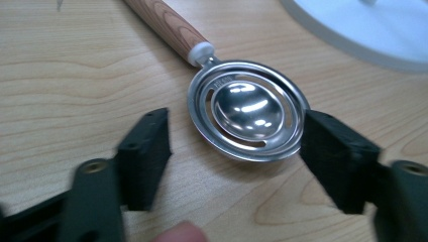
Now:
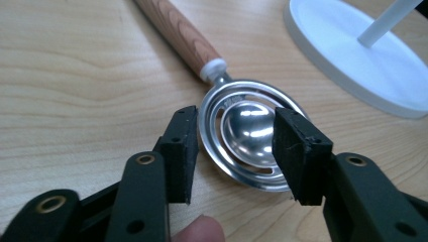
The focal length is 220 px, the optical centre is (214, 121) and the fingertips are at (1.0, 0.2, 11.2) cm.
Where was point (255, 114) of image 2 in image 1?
[245, 91]
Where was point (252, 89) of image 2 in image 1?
[242, 68]
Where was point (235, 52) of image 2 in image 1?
[227, 33]
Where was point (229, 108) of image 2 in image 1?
[219, 89]
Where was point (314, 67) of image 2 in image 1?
[312, 35]
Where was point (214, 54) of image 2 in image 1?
[200, 38]
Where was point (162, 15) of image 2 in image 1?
[148, 9]
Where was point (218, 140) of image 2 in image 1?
[210, 121]
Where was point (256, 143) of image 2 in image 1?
[247, 118]
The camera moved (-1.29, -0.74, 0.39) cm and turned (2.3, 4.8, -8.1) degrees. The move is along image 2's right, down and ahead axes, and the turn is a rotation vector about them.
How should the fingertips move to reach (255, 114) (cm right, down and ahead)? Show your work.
In image 1: (245, 91)
Lens distortion: small
With the camera's turn undone = (245, 91) rotated by (-2.3, -4.8, 8.1) degrees = (230, 103)
Parallax in x = 230 − 255 = -25 px
Pixels from centre = 230 − 214 = 16 px
Depth = (focal length × move right − pixels from centre × move ahead) / parallax = (220 × (-1.29) − 16 × 0.39) / (-25) = (-283.8 − 6.24) / (-25) = -290.04 / (-25) = 11.6 cm
Right of the camera = (x − centre x) × depth / focal length = (255 − 214) × 11.6 / 220 = 2.2 cm
Down from the camera = (y − centre y) × depth / focal length = (114 − 121) × 11.6 / 220 = -0.4 cm
Offset = (right, down, depth) − fingertips = (2.2, -0.4, 11.6) − (1.0, 0.2, 11.2) = (1.2, -0.6, 0.4) cm
Between the fingers? maybe
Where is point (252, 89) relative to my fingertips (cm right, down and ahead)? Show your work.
In image 1: (242, 68)
Lens distortion: small
With the camera's turn undone = (242, 68) rotated by (-2.3, -4.8, 8.1) degrees = (230, 81)
Parallax in x = 230 − 252 = -22 px
Pixels from centre = 230 − 214 = 16 px
Depth = (focal length × move right − pixels from centre × move ahead) / parallax = (220 × (-1.29) − 16 × 0.39) / (-22) = (-283.8 − 6.24) / (-22) = -290.04 / (-22) = 13.2 cm
Right of the camera = (x − centre x) × depth / focal length = (252 − 214) × 13.2 / 220 = 2.3 cm
Down from the camera = (y − centre y) × depth / focal length = (89 − 121) × 13.2 / 220 = -1.9 cm
Offset = (right, down, depth) − fingertips = (2.3, -1.9, 13.2) − (1.0, 0.2, 11.2) = (1.3, -2.1, 2.0) cm
Between the fingers? no
